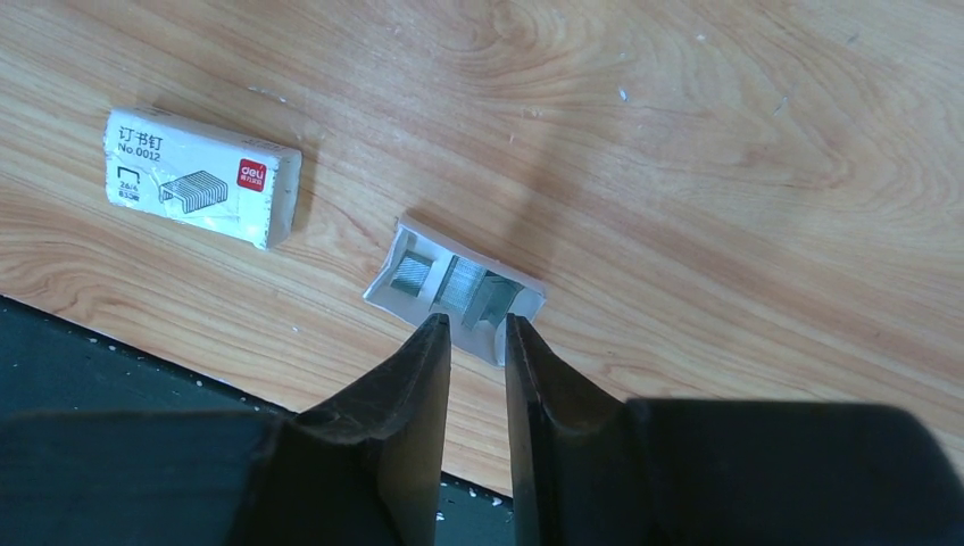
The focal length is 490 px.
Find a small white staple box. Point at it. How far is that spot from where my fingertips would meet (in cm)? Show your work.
Where the fingertips would meet: at (457, 329), depth ≈ 14.9 cm
Small white staple box: at (202, 175), depth ≈ 14.8 cm
Forward = object depth - fingertip depth = 14.8 - 14.9 = -0.1 cm
Right of the fingertips ≈ -7.8 cm
Down from the fingertips ≈ -4.7 cm
Straight-line distance = sqrt(forward^2 + right^2 + down^2) = sqrt((-0.1)^2 + (-7.8)^2 + (-4.7)^2) = 9.1 cm
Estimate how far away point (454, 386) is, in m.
0.189
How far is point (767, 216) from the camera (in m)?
0.154
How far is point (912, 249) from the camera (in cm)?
15.3
